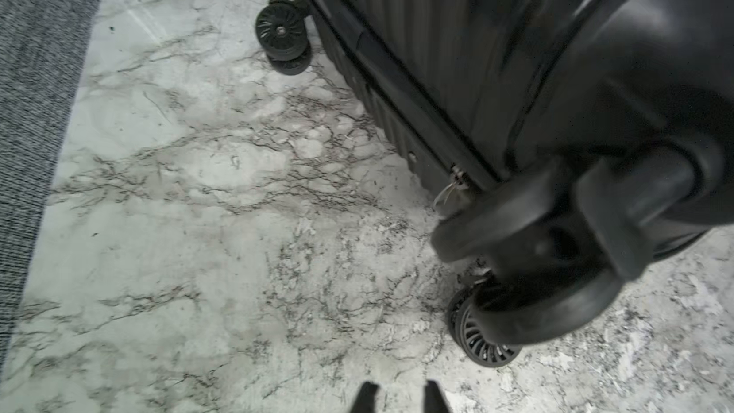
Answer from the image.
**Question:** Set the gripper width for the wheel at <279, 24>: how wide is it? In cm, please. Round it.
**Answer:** Probably around 5 centimeters.

